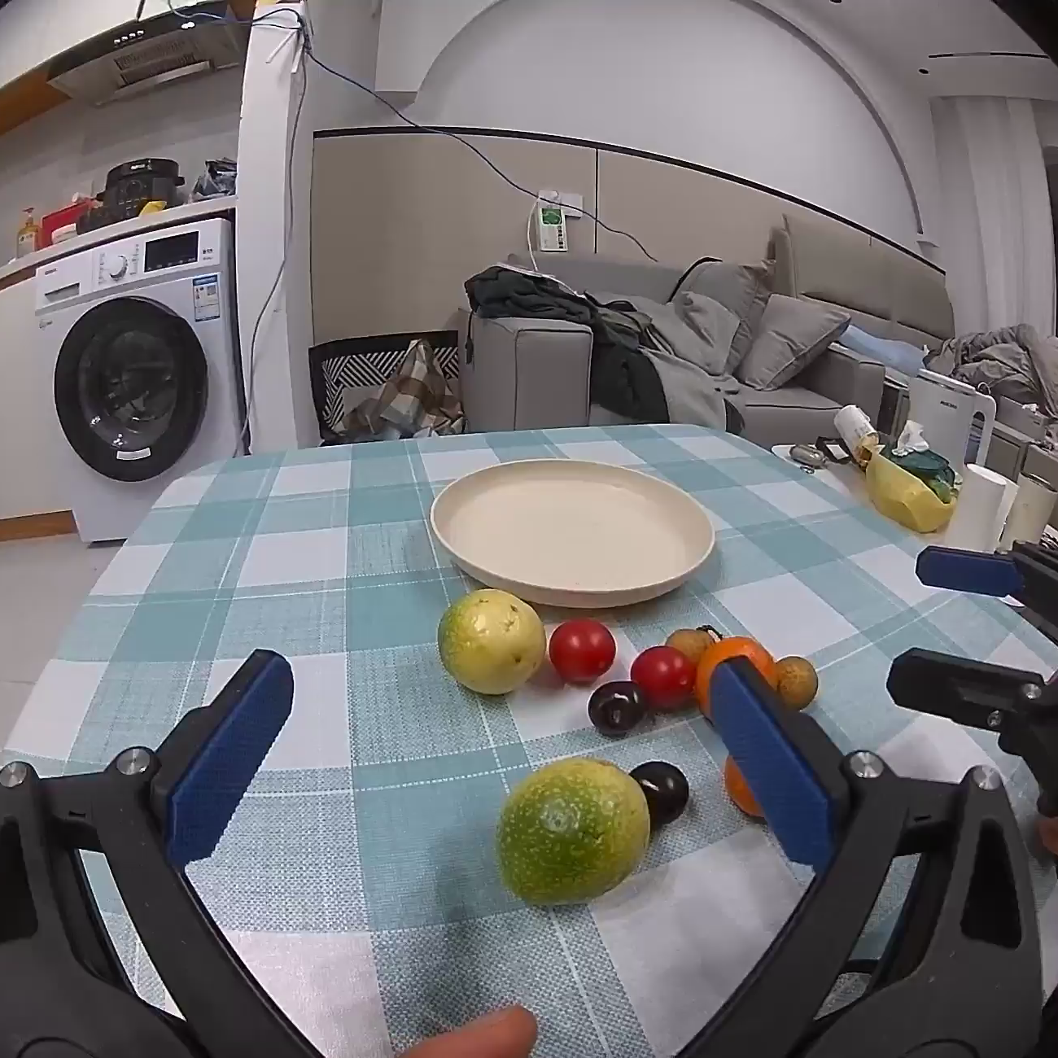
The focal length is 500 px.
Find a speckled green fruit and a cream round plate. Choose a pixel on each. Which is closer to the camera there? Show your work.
Speckled green fruit: at (574, 824), depth ≈ 12.0 cm
Cream round plate: at (547, 531), depth ≈ 36.7 cm
Comparison: 12.0 < 36.7
Closer: speckled green fruit
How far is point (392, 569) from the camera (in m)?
0.323
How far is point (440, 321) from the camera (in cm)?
168.0
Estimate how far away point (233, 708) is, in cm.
8.4
